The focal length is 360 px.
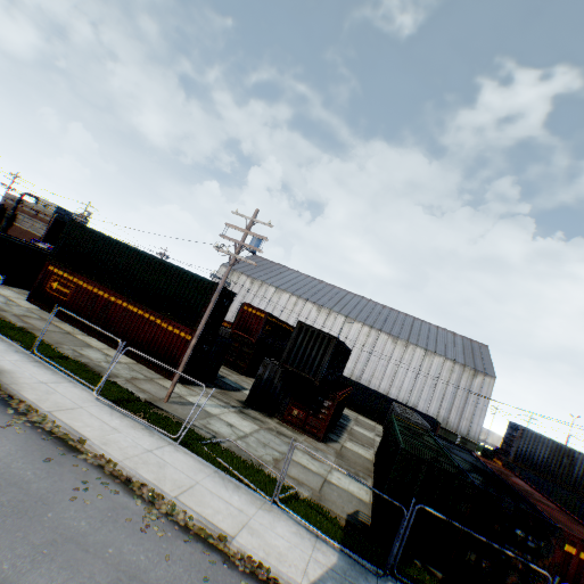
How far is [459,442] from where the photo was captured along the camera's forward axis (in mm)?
50236

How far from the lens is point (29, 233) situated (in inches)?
2272

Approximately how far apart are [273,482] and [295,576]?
4.70 metres

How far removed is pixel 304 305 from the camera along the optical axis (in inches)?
2410

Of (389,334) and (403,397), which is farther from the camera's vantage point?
(389,334)

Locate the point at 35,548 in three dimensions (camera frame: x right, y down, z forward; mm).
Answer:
(-4548, 4561, 6641)

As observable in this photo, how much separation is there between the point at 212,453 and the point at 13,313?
14321 mm

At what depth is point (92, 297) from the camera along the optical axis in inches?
896

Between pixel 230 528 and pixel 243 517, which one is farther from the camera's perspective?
pixel 243 517

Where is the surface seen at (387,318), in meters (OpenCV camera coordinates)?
(16.74, 4.63, 63.60)

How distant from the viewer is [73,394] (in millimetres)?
13066

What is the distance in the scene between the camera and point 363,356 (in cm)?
5644

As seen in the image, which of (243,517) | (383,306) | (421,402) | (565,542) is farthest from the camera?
(383,306)

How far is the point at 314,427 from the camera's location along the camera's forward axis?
2190 cm

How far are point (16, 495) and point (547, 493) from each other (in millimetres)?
31431

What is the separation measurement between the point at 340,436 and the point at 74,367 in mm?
17780

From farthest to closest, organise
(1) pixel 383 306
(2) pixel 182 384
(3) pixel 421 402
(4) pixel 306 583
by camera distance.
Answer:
(1) pixel 383 306 > (3) pixel 421 402 > (2) pixel 182 384 > (4) pixel 306 583

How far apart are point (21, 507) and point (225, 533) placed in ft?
14.7

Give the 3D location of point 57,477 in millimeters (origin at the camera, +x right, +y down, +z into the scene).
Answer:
(-5506, 4373, 8729)

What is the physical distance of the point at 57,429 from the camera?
35.0 feet

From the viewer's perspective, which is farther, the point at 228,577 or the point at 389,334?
the point at 389,334

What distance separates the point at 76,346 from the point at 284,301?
44.3 metres

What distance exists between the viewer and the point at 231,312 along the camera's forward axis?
62423 millimetres
